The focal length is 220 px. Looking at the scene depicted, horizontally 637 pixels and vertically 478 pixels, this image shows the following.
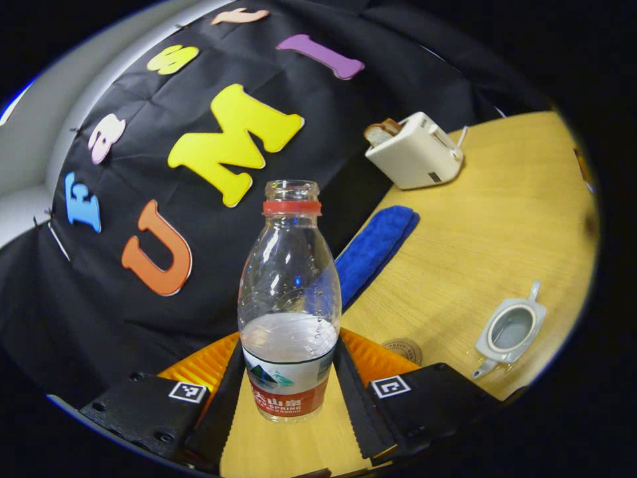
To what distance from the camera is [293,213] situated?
0.330ft

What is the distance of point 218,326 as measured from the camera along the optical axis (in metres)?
0.582

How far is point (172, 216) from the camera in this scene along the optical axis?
0.504 meters

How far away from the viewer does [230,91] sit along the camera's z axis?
45.6cm

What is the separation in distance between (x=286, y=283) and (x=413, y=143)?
385 mm

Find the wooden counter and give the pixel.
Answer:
(484,219)

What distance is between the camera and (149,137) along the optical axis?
0.438m

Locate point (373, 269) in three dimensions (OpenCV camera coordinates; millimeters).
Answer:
(105, 64, 389)

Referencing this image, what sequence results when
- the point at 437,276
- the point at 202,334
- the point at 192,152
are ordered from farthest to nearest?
the point at 202,334 → the point at 192,152 → the point at 437,276

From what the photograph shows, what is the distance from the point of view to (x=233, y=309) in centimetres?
57.3

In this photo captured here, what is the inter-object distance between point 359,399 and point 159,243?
67.2 cm

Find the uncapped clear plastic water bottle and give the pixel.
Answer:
(290, 299)

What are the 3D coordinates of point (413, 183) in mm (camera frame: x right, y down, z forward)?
(229, -149, 458)

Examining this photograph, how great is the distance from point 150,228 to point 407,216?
69.1 centimetres

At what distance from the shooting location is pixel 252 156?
1.655 ft

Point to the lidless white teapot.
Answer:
(509, 330)

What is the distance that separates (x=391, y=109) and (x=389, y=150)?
0.282 m

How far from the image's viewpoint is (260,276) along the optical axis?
0.099 metres

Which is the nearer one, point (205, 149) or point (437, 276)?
point (437, 276)
